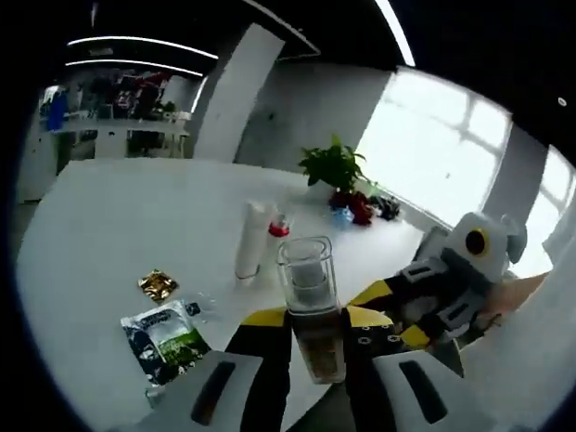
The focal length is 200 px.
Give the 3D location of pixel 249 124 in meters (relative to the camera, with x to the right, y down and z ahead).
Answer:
(-0.748, -1.716, 3.357)

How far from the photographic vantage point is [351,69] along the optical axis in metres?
2.142

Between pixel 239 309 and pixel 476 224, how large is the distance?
1.188 ft

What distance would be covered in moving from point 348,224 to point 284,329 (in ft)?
2.604

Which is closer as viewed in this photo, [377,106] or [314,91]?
[377,106]

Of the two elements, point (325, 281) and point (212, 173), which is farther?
point (212, 173)

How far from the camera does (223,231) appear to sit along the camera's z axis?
518 millimetres

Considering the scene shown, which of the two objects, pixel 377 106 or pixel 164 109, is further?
pixel 164 109

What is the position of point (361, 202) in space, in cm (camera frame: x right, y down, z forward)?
(40.0, -7.9, 102.2)

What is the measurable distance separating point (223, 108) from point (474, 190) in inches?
130.18

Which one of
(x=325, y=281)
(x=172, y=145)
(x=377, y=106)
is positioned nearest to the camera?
(x=325, y=281)

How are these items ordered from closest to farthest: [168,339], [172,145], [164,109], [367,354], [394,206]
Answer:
[367,354]
[168,339]
[394,206]
[172,145]
[164,109]

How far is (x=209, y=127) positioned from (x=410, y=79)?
2.754m

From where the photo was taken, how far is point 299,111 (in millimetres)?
2728

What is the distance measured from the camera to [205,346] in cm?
22.2

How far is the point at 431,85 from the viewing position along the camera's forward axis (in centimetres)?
149.8

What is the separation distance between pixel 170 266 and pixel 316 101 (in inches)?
113.97

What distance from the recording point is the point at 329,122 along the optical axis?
2431 mm

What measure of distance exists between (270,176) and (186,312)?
3.534 ft

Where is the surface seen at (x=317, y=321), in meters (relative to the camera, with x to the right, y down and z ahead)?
(0.015, 0.056, 0.092)

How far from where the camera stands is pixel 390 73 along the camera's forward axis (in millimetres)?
1809

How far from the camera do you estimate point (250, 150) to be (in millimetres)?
3406

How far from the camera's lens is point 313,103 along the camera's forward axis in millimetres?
2568
